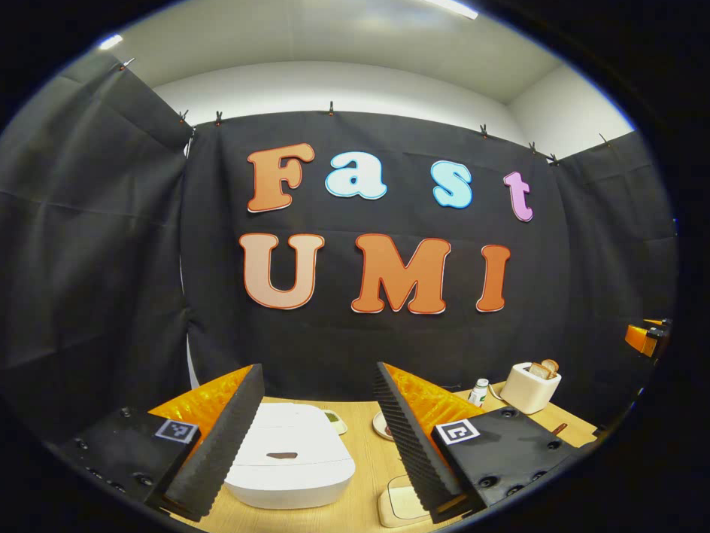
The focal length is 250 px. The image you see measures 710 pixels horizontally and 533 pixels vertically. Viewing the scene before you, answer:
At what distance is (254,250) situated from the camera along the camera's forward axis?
820mm

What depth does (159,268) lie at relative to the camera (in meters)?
0.670

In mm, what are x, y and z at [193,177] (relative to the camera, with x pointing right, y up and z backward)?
(-678, 448, -798)

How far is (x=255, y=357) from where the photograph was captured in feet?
2.690

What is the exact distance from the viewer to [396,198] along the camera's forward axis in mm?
844

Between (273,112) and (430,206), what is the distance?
0.824 m

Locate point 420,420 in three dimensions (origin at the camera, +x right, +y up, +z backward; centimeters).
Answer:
(3.1, -7.5, -8.2)

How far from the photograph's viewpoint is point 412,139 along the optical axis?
2.748 feet

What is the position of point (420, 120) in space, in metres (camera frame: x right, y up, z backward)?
(0.317, 0.719, -0.844)

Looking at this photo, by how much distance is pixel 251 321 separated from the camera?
0.818 metres

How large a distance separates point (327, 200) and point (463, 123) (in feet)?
2.823

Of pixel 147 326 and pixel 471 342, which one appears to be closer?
pixel 147 326

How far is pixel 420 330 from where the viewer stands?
83.0 centimetres

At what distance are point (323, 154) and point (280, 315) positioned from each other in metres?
0.709

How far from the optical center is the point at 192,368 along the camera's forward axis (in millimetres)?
809

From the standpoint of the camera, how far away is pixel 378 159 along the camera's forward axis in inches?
33.16

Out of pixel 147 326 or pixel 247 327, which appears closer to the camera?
pixel 147 326

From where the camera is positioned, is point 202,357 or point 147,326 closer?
point 147,326

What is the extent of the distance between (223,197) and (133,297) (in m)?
0.574

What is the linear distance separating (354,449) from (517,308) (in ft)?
2.743

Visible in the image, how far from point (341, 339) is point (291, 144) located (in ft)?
2.885
